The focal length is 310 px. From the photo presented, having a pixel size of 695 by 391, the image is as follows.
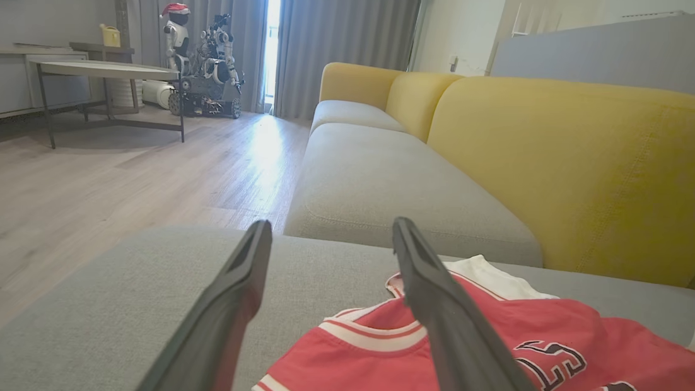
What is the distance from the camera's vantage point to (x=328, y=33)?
3.367 meters

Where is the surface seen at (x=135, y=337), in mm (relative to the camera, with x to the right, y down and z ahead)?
(-187, 126, 255)

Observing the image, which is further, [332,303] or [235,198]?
[235,198]

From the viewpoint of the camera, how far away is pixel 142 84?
2884 mm

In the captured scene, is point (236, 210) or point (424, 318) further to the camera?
point (236, 210)

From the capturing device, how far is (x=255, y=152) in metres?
2.124

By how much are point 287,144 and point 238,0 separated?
1.945 metres

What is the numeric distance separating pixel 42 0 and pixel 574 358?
3.274 meters

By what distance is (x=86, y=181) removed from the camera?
1.296 metres

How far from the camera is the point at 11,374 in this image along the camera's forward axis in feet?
0.678

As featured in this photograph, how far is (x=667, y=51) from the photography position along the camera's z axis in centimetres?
81.8

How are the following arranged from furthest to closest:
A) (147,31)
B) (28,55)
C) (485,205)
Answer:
1. (147,31)
2. (28,55)
3. (485,205)

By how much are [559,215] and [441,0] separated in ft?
8.530

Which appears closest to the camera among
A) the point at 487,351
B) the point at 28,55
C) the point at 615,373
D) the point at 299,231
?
the point at 487,351

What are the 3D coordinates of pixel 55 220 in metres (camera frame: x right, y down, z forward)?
(-1.024, 0.087, 0.990)

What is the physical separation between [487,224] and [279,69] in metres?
3.313

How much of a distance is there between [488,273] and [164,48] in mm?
3850

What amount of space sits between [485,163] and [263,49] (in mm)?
3084

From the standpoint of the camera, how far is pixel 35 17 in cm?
192.5

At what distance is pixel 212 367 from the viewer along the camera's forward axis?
0.190 ft

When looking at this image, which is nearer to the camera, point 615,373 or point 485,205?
point 615,373

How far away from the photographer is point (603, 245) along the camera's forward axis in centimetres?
62.7

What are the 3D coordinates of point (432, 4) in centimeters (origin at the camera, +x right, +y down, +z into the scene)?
(78.5, -177.3, 290.3)
